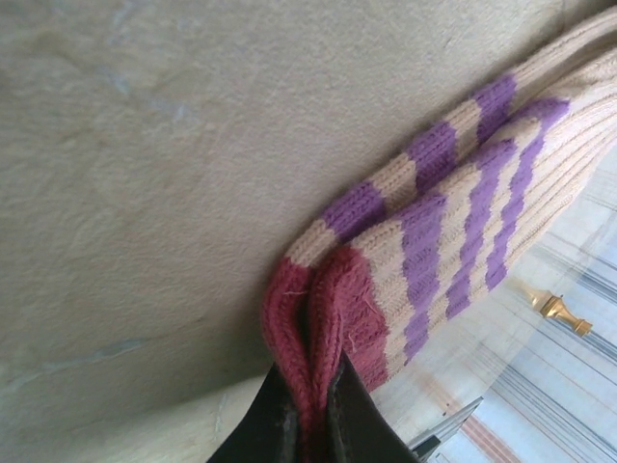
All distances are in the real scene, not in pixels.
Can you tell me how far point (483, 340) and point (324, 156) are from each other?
10.83 inches

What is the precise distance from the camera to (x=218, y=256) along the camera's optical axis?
0.063 metres

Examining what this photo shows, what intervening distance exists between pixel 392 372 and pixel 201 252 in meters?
0.099

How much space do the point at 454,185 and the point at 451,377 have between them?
0.827ft

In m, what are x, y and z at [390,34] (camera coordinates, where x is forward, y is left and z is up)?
(0.060, -0.014, 0.031)

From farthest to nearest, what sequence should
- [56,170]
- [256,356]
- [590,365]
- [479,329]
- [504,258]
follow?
1. [590,365]
2. [479,329]
3. [504,258]
4. [256,356]
5. [56,170]

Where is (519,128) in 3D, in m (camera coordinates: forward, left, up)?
(0.087, -0.050, 0.024)

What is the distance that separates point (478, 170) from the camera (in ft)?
0.276

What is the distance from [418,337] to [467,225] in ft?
0.160

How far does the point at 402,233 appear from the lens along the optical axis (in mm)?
79

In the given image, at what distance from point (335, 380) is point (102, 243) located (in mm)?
45

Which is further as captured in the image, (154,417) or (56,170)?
(154,417)

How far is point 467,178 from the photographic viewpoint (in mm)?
83

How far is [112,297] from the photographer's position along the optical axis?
0.179 feet

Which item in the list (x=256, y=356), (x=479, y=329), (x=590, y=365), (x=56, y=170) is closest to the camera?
(x=56, y=170)

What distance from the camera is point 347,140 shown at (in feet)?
0.222

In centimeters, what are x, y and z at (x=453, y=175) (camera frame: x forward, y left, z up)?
(8.4, -3.3, 1.2)

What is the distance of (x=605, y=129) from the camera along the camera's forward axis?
13.0 centimetres

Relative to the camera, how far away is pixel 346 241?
77 millimetres

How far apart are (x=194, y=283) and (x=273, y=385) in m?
0.024

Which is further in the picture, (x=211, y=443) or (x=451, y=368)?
(x=451, y=368)

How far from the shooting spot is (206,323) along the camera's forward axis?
7.1 cm

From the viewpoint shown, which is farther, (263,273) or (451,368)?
(451,368)
